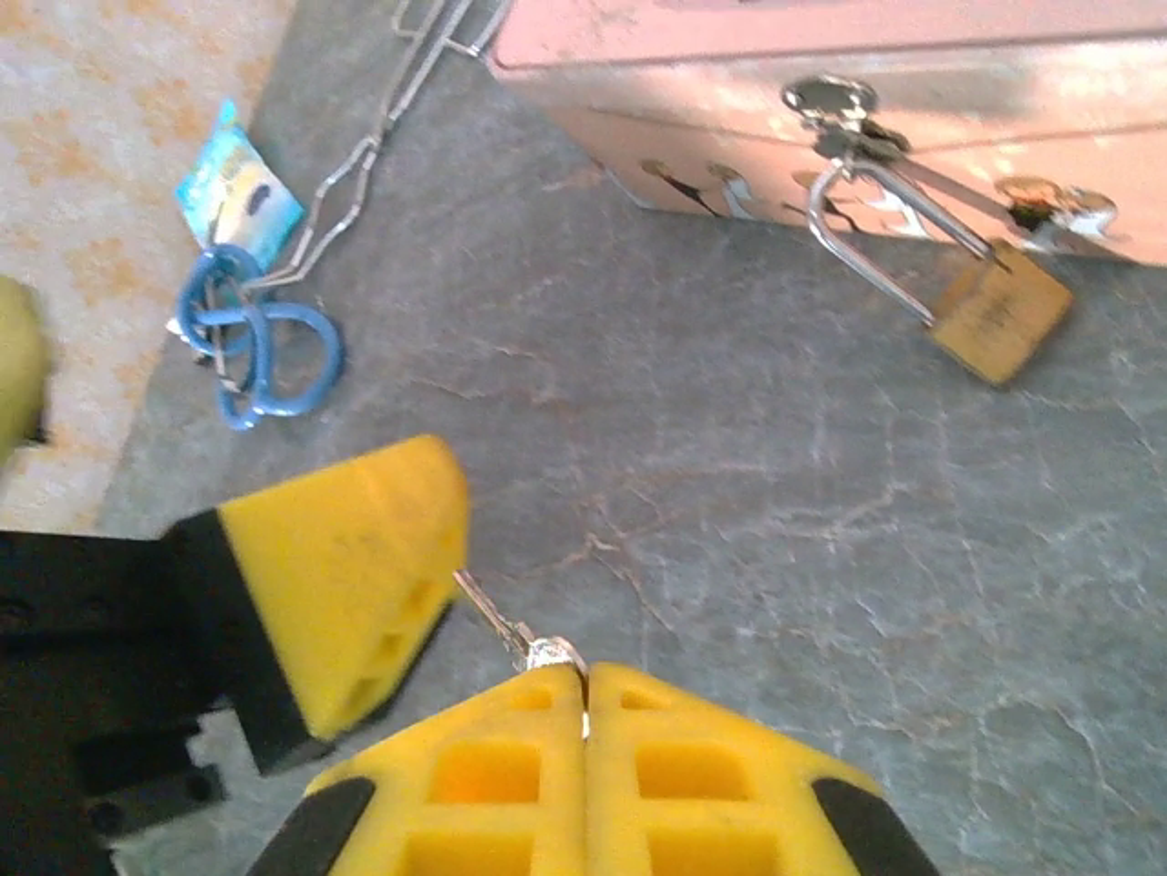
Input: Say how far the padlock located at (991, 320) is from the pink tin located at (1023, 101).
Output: 5.9 centimetres
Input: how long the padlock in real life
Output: 7.2 centimetres
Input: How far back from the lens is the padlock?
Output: 18.3 centimetres
